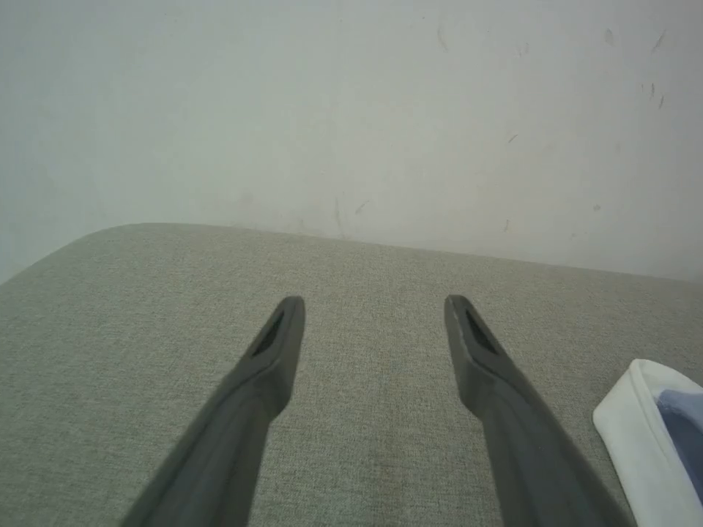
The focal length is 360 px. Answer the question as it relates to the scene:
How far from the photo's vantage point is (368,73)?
45.6 centimetres

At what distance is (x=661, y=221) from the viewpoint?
1.615 feet

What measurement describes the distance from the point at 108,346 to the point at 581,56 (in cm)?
56.3

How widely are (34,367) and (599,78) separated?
2.034 feet

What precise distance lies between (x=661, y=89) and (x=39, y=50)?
833 mm

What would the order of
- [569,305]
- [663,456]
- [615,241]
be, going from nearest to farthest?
[663,456]
[569,305]
[615,241]

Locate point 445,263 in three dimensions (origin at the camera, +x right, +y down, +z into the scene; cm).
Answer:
(9.8, 0.0, 37.1)

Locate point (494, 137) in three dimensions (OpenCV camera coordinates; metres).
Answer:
(0.194, -0.173, 0.471)

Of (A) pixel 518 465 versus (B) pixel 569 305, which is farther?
(B) pixel 569 305

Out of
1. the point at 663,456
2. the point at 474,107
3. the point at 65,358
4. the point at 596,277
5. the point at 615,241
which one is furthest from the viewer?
the point at 615,241

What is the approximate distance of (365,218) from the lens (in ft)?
1.872

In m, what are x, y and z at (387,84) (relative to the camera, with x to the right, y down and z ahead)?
(0.046, -0.233, 0.459)

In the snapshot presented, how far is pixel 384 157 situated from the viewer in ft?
1.680

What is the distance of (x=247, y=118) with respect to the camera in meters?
0.514

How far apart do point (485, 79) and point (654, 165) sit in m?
0.271

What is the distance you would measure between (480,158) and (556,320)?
284 mm

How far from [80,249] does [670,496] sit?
51.8 centimetres

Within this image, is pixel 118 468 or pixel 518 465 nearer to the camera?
pixel 518 465

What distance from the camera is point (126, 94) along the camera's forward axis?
522mm

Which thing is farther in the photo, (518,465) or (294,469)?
(294,469)

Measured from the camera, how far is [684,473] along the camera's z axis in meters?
0.160

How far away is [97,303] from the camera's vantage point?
311 mm

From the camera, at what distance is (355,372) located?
0.781ft
